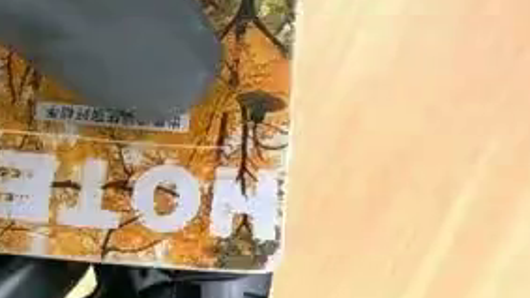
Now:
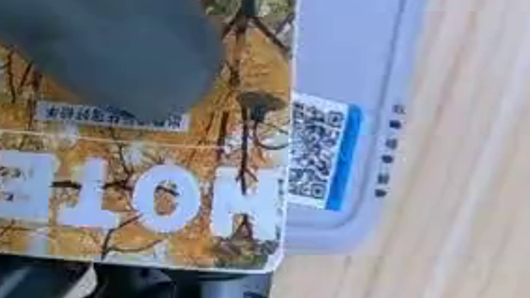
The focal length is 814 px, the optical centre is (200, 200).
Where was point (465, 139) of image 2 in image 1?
hidden
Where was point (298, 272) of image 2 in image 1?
hidden
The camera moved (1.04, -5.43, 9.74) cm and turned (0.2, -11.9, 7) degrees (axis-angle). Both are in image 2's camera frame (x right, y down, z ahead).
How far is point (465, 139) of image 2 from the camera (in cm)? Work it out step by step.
Match in image 1: hidden, so can't triangulate
Estimated depth ≈ 21.4 cm
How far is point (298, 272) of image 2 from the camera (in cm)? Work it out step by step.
Match in image 1: hidden, so can't triangulate
Estimated depth ≈ 20.9 cm
